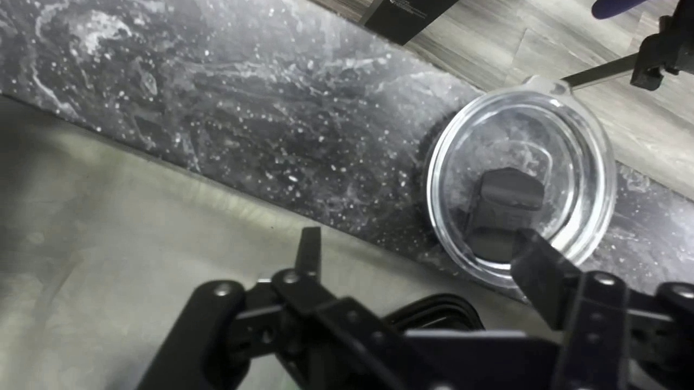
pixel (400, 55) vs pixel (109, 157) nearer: Pixel (400, 55)
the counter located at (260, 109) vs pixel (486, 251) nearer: The counter located at (260, 109)
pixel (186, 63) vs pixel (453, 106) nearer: Pixel (186, 63)
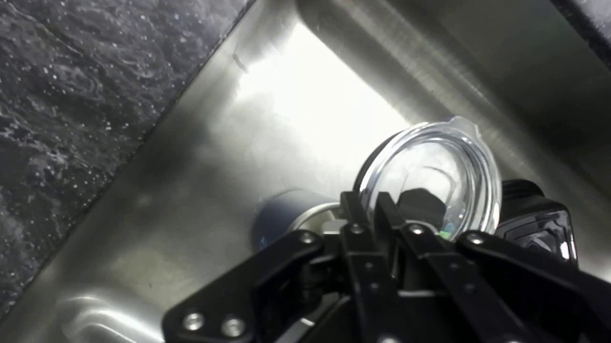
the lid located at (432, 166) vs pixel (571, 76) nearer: The lid located at (432, 166)
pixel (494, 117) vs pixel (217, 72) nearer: Pixel (217, 72)
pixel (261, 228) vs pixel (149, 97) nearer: Pixel (149, 97)
